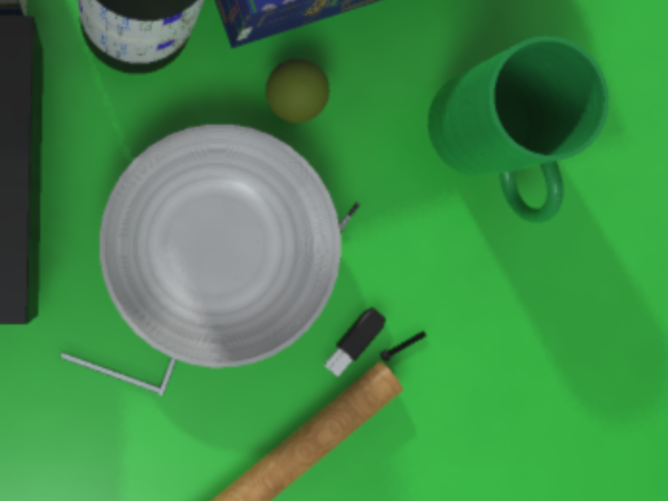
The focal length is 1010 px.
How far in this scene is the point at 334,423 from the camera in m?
0.669

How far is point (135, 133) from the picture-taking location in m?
0.667

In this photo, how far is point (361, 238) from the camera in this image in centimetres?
70.1

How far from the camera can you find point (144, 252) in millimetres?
660

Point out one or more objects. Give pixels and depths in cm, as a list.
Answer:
- plug (356, 340): 68.7 cm
- ball (298, 91): 65.0 cm

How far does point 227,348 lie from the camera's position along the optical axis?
2.146ft

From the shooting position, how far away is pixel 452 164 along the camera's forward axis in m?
0.707

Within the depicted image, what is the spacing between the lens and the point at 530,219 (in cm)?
66.7
